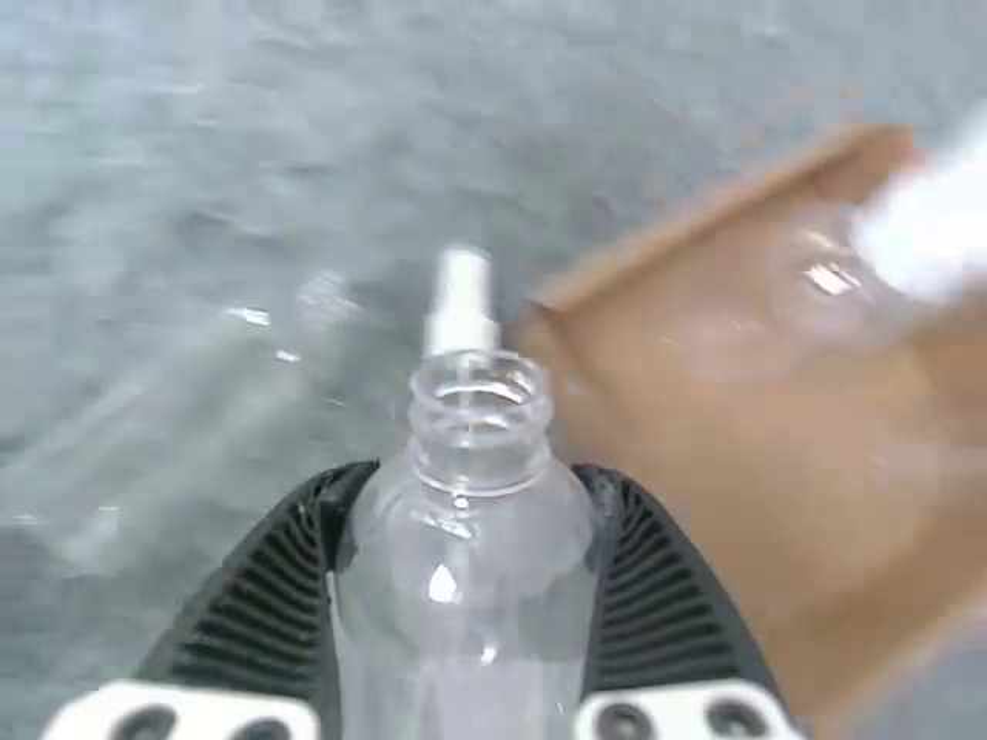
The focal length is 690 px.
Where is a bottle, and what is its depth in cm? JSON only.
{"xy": [468, 569], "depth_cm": 10.9}
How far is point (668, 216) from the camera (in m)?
0.287
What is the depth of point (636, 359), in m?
0.272
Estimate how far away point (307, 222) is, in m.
0.257
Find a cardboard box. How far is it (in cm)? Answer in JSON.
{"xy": [810, 484], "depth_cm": 27.5}
